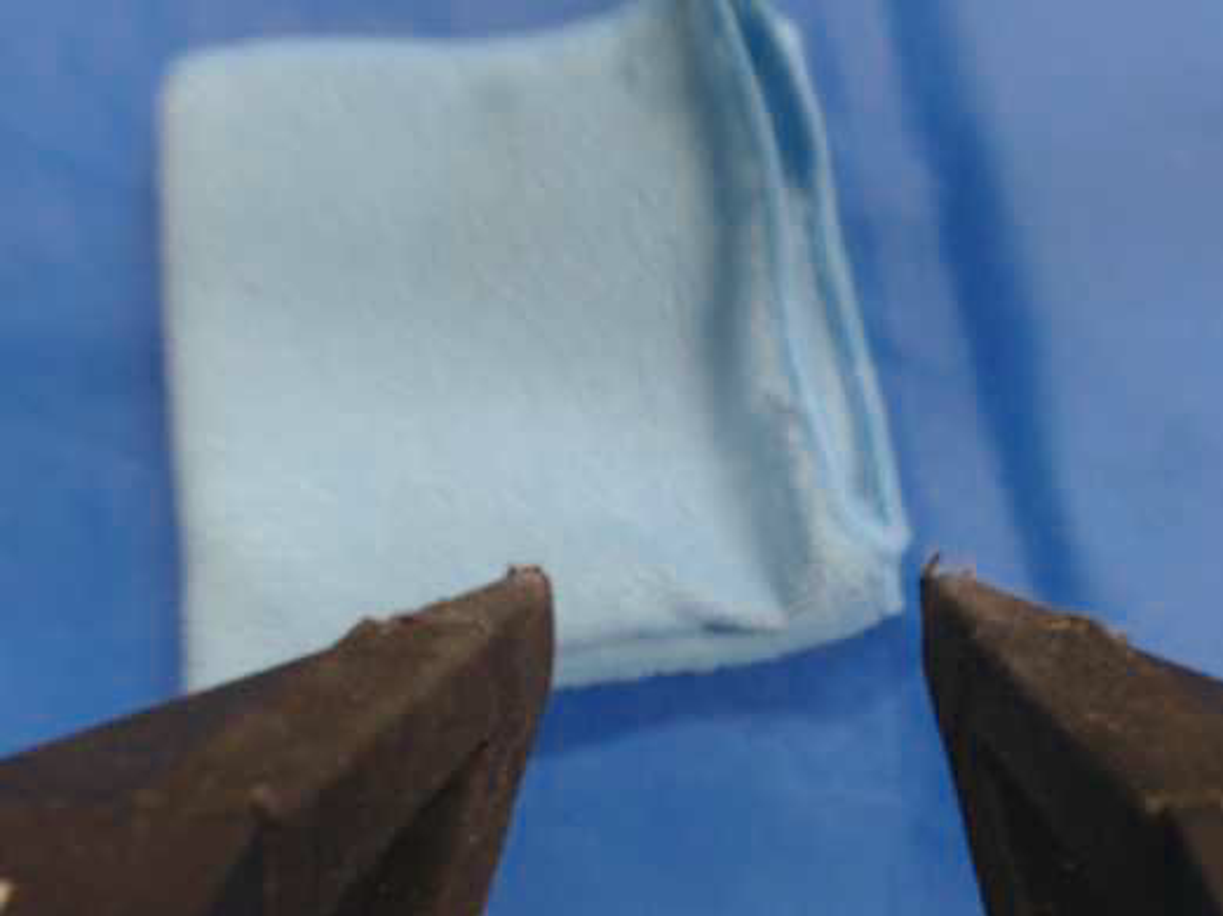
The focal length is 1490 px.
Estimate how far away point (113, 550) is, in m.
0.310
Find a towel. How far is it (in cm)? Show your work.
Location: (512, 299)
Edge pixels: (170, 389), (859, 315)
Size in pixels = sqrt((859 - 170)^2 + (389 - 315)^2) = 693 px
Actual size ≈ 14.3 cm
Depth = focal length * actual size / size in pixels = 1490 * 14.3 / 693 = 30.7 cm
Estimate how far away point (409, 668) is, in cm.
12.4
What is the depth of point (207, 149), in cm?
32.9
